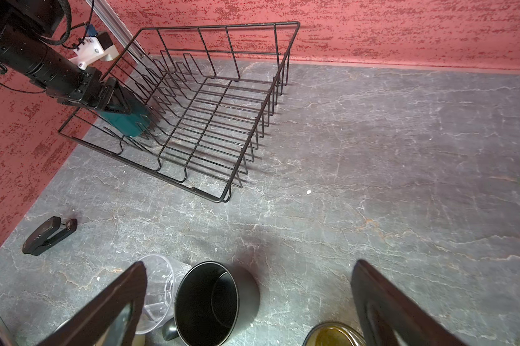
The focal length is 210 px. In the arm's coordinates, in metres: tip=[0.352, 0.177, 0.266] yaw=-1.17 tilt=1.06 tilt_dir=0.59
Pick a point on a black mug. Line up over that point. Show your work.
Black mug: pixel (208, 299)
Going straight down, the gripper lands at: (302, 291)
Gap right in the picture ≈ -0.136 m
Gap up in the picture ≈ -0.012 m
Picture right, in the arm's axes = (cos(yaw), sin(yaw)) = (cos(-1.17), sin(-1.17)) = (0.390, -0.921)
Picture up, in the arm's axes = (-sin(yaw), cos(yaw)) = (0.921, 0.390)
Move = gap right × picture right + gap up × picture up = -0.136 × (0.390, -0.921) + (-0.012) × (0.921, 0.390) = (-0.064, 0.121) m
Target = tip + move = (0.352, 0.177) + (-0.064, 0.121) = (0.288, 0.298) m
Distance to move = √((-0.064)² + 0.121²) = 0.137 m
Already lined up (within 0.02 m)? 0.137 ≥ 0.02, so no
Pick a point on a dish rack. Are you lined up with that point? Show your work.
Dish rack: pixel (287, 52)
Going straight down, the gripper lands at: (302, 291)
Gap right in the picture ≈ 0.028 m (as if seen from straight overhead; perspective puts the point's pixel left of the landing spot)
Gap up in the picture ≈ 0.341 m
Picture right, in the arm's axes = (cos(yaw), sin(yaw)) = (cos(-1.17), sin(-1.17)) = (0.390, -0.921)
Picture up, in the arm's axes = (-sin(yaw), cos(yaw)) = (0.921, 0.390)
Move = gap right × picture right + gap up × picture up = 0.028 × (0.390, -0.921) + 0.341 × (0.921, 0.390) = (0.325, 0.107) m
Target = tip + move = (0.352, 0.177) + (0.325, 0.107) = (0.677, 0.284) m
Distance to move = √(0.325² + 0.107²) = 0.342 m
Lined up (within 0.02 m)? 0.342 ≥ 0.02, so no
